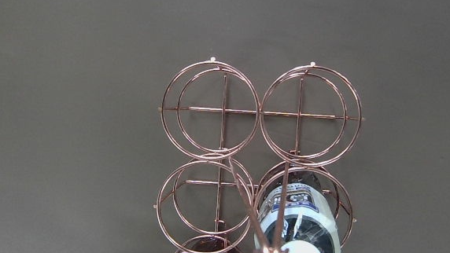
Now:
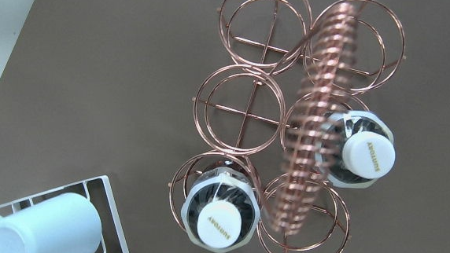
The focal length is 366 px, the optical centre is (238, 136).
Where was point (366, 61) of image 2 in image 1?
[328, 105]
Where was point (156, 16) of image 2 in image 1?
[106, 102]
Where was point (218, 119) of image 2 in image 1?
[191, 194]
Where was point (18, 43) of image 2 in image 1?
out of view
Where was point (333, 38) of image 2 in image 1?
moved
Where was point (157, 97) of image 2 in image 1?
[126, 183]
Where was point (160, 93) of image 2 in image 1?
[128, 179]
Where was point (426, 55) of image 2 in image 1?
[389, 85]
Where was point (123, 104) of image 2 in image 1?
[94, 197]
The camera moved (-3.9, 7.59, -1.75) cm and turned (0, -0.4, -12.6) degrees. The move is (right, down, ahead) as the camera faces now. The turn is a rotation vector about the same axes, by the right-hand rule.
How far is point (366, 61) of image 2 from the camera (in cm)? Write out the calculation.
Same point in image 1: (328, 105)
Lens distortion: small
With the camera's turn undone = (328, 105) rotated by (0, 0.4, 12.6) degrees = (335, 126)
Shift in y = 126 - 61 = 65 px
Pixels from centre = 126 - 136 = -10 px
Depth = (focal length * move down - pixels from centre * move ahead) / shift = (366 * 7.59 - (-10) * (-1.75)) / 65 = (2777.94 - 17.5) / 65 = 2760.44 / 65 = 42.5 cm
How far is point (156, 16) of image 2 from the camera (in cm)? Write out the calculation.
Same point in image 1: (106, 102)
Lens distortion: small
With the camera's turn undone = (106, 102) rotated by (0, 0.4, 12.6) degrees = (119, 74)
Shift in y = 74 - 16 = 58 px
Pixels from centre = 74 - 136 = -62 px
Depth = (focal length * move down - pixels from centre * move ahead) / shift = (366 * 7.59 - (-62) * (-1.75)) / 58 = (2777.94 - 108.5) / 58 = 2669.44 / 58 = 46.0 cm
